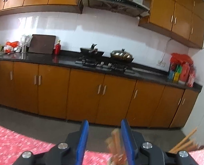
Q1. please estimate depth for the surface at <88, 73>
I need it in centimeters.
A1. 133.6

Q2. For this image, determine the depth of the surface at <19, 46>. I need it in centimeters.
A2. 161.1

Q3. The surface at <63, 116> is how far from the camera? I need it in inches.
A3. 58.2

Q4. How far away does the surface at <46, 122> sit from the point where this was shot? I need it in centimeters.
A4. 140.9

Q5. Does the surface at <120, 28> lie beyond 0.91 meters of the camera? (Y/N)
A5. Y

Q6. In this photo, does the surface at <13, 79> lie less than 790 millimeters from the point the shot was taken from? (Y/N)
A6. N

